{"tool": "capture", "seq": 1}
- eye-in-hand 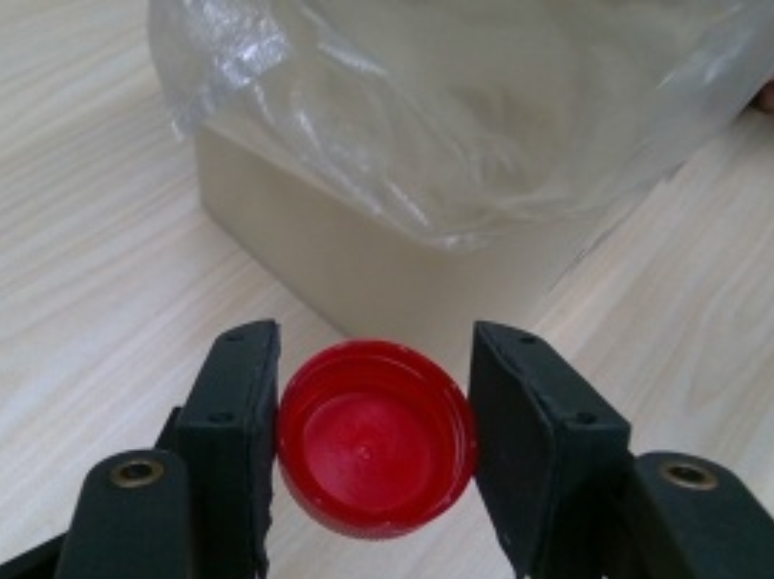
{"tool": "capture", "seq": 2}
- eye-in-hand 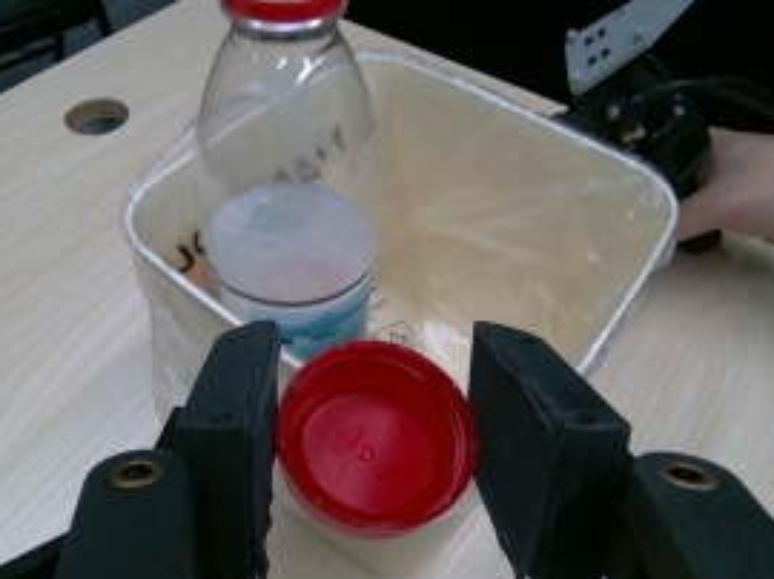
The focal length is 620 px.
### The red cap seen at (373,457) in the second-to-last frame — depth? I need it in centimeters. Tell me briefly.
Around 8.9 cm.

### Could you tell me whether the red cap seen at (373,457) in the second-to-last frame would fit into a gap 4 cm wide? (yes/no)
yes

